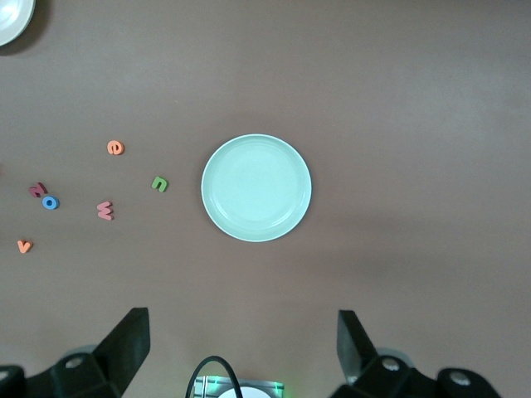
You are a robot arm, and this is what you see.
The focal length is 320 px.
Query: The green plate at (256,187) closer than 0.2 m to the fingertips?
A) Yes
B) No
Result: B
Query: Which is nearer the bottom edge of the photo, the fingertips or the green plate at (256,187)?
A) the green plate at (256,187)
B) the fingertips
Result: B
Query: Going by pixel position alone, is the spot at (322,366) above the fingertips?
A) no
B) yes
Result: A
